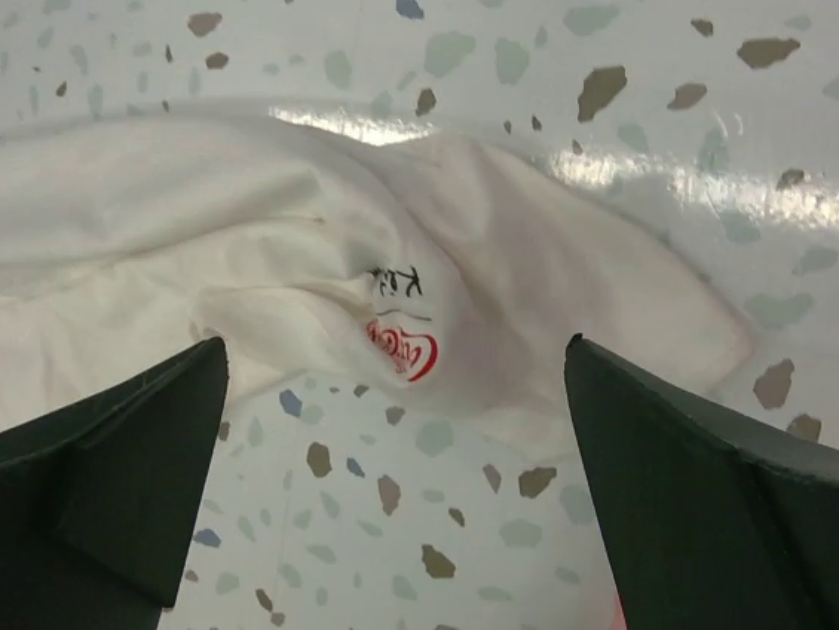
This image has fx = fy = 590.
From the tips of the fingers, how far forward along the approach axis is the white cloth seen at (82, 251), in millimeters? 119 mm
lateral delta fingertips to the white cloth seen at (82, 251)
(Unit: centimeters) left by 16.0 cm
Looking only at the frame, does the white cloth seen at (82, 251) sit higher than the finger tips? yes
